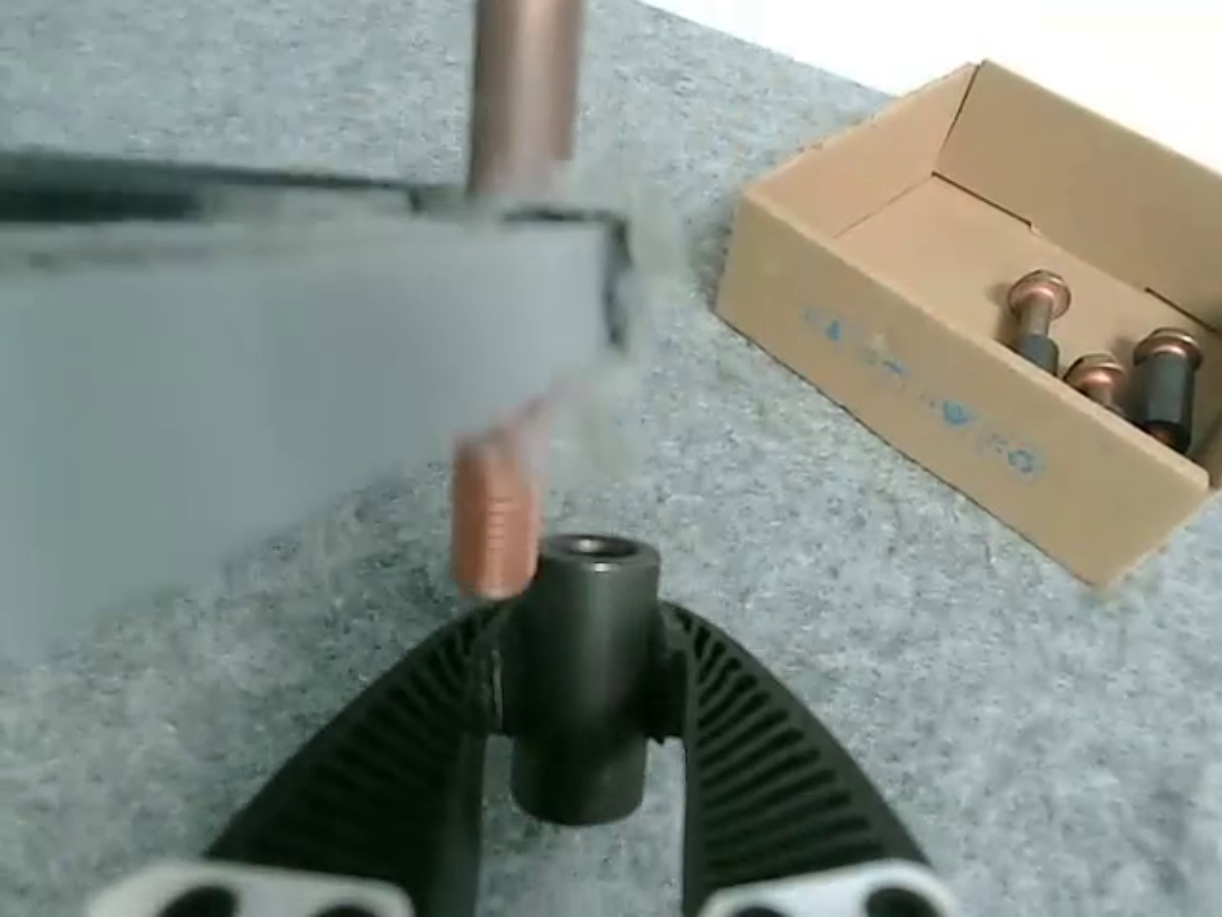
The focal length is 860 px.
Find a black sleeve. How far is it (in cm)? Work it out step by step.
Location: (575, 671)
Endpoints: (551, 820), (603, 536)
Size in pixels = √((603 - 551)² + (820 - 536)²) = 289 px
True size ≈ 3.8 cm
Distance = focal length × true size / size in pixels = 860 × 3.8 / 289 = 11.3 cm
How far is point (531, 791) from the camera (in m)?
0.117
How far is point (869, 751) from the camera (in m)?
0.210
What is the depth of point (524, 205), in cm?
7.7
